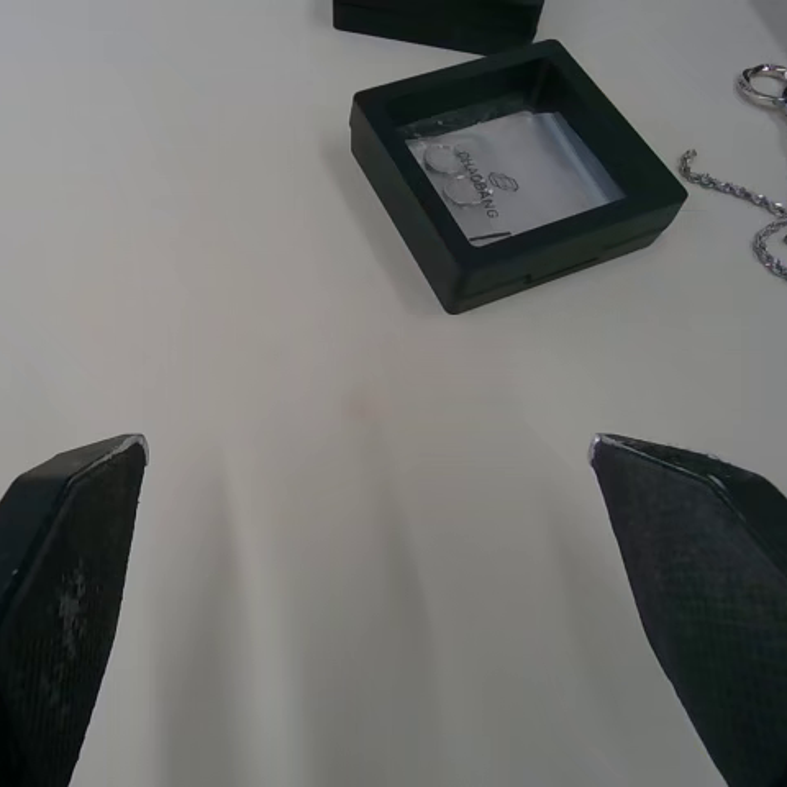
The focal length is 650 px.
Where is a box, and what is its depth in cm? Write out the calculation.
Pixel: (515, 181)
Endpoints: (388, 210), (629, 125)
Size in the image = √((629 − 388)² + (210 − 125)²) = 256 px
Real size ≈ 7.3 cm
Depth = focal length × real size / size in the image = 650 × 7.3 / 256 = 18.5 cm
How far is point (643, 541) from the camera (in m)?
0.086
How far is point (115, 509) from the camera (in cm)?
8.6
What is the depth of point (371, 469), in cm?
15.7
